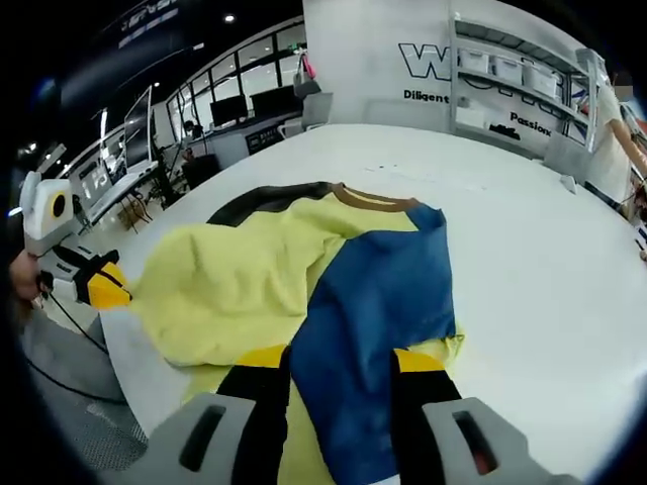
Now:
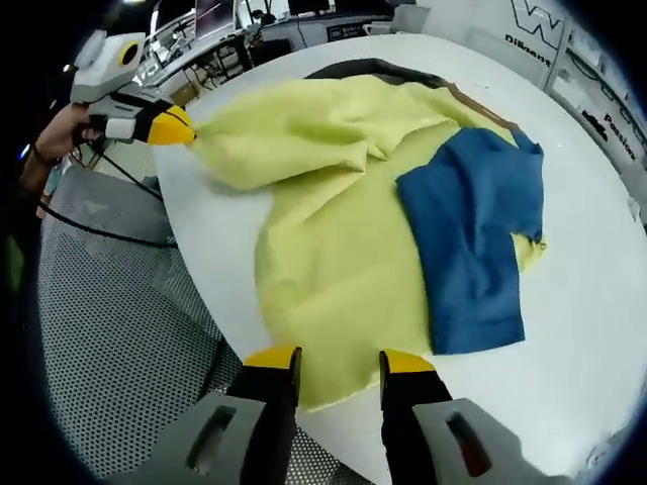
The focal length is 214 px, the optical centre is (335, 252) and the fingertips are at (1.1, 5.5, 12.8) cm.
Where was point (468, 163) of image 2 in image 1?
[344, 292]
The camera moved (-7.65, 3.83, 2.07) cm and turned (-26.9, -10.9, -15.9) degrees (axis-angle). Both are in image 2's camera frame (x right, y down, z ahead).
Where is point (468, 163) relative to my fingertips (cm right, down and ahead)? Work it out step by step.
In image 1: (344, 292)
Lens distortion: too large to triangulate
Depth by eye ≈ 15.6 cm
Right of the camera ≈ 12.2 cm
Down from the camera ≈ -8.2 cm
Offset = (right, down, depth) - fingertips = (12.2, -8.2, 15.6) - (1.1, 5.5, 12.8) = (11.1, -13.7, 2.8) cm
Between the fingers? no
